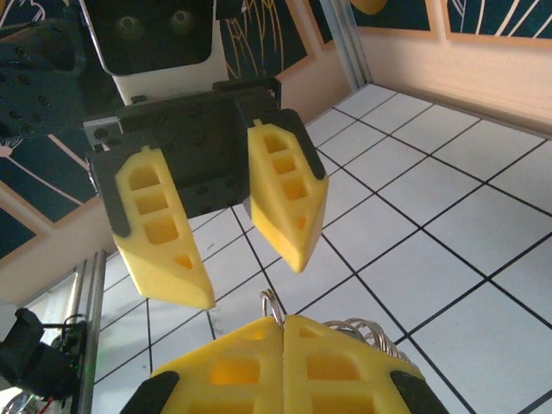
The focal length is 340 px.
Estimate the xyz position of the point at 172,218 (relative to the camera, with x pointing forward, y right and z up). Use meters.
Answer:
(0.126, -0.038, -0.003)

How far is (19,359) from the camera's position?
450 mm

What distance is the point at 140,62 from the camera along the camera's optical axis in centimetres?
13.8

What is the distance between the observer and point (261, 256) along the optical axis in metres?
0.522

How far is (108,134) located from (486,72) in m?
0.530

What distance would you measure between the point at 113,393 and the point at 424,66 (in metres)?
0.715

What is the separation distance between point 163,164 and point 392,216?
0.383 meters

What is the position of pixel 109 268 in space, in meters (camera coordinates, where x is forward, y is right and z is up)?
(0.710, -0.347, -0.122)

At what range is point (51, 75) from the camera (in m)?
0.199

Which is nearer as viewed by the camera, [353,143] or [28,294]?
[353,143]

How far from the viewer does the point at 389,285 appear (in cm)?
39.1

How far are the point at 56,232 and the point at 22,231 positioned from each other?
0.061 meters

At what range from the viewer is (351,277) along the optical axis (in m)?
0.422

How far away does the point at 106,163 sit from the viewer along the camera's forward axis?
0.132 meters

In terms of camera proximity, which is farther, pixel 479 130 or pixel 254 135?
pixel 479 130

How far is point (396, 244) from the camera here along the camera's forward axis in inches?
16.73

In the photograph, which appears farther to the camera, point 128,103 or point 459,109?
point 459,109

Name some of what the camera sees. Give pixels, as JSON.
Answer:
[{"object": "keyring", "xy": [272, 304]}]
